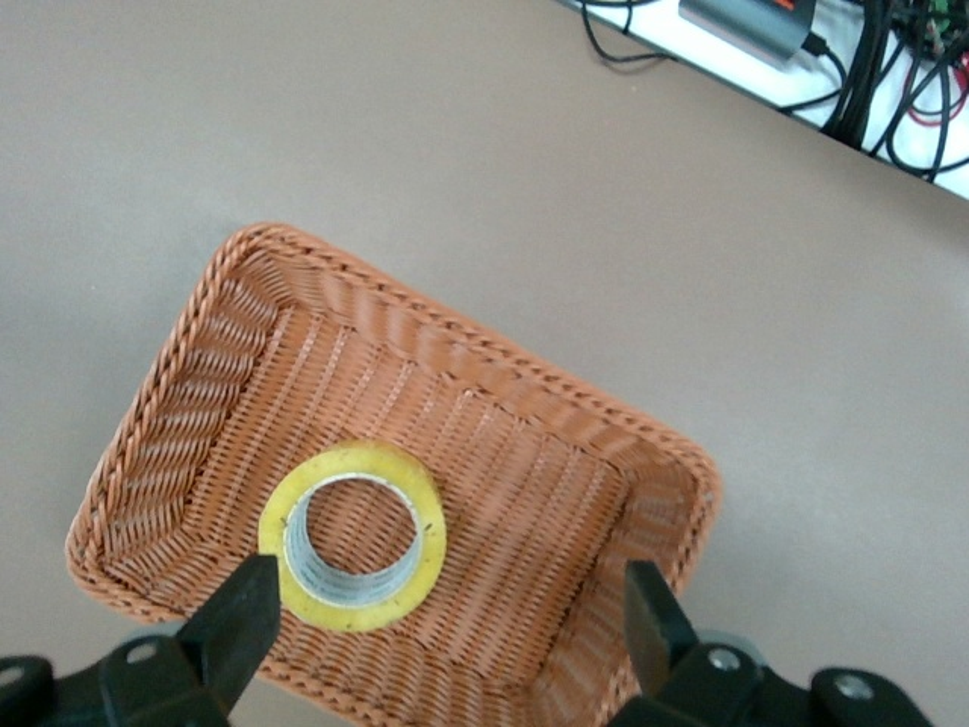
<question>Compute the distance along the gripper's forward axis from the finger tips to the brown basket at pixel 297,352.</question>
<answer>about 243 mm</answer>
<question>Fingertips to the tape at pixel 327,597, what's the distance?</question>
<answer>about 228 mm</answer>
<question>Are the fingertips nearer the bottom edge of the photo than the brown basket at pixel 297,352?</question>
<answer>yes</answer>
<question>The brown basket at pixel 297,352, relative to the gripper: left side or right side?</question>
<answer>left</answer>
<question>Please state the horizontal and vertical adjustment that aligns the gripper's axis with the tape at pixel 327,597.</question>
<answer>89 mm left, then 94 mm down</answer>
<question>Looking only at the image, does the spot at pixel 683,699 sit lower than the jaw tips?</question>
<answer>yes</answer>
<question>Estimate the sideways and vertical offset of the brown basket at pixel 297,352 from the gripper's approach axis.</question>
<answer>121 mm left, then 53 mm up</answer>
